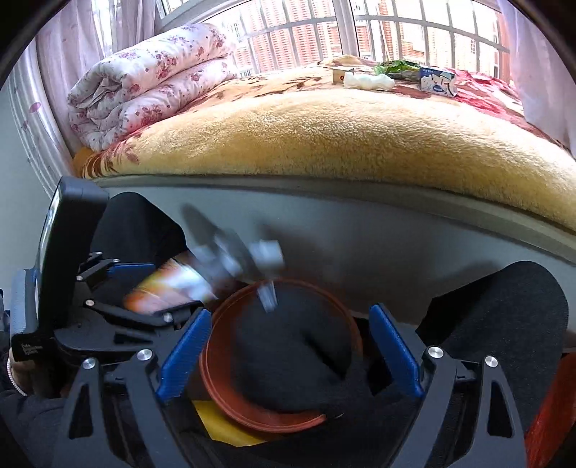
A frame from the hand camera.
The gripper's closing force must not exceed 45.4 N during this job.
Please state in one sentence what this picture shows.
A black gripper with blue-edged fingers is positioned over a round reddish-orange bin beside a bed, with a blurred item in the air near the bin.

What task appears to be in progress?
Dropping an item into a bin.

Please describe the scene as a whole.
The view looks past a black gripper toward a bed covered with a tan blanket, with a folded floral quilt and a few small items lying on top. A round reddish-orange bin with a dark interior stands on the floor beside the bed, and a blurred item is in the air near it. Curtains and a barred window are visible in the background.

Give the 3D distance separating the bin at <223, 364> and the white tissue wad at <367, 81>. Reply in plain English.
The straight-line distance between the bin at <223, 364> and the white tissue wad at <367, 81> is 0.543m.

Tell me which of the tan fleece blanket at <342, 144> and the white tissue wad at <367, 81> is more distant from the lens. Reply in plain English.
Of the tan fleece blanket at <342, 144> and the white tissue wad at <367, 81>, the more remote from the camera is the white tissue wad.

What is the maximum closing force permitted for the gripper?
The maximum permitted closing force is 45.4 N.

